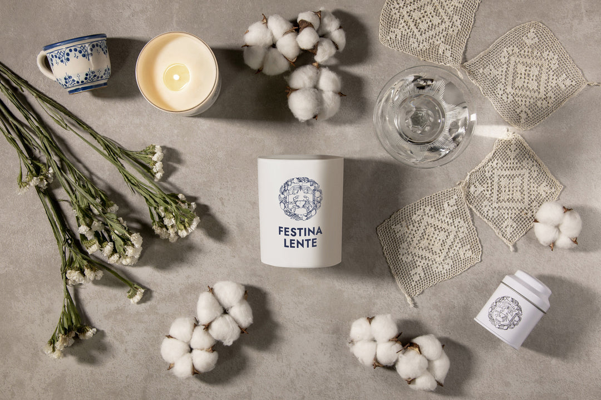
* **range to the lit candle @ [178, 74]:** 48.3 cm
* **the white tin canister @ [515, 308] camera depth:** 50.0 cm
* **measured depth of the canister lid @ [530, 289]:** 50.1 cm
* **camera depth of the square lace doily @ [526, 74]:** 53.3 cm
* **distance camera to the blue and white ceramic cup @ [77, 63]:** 46.8 cm
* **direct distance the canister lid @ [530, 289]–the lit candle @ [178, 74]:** 41.7 cm
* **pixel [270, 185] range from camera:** 45.4 cm
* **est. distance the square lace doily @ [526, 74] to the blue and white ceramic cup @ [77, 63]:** 46.6 cm
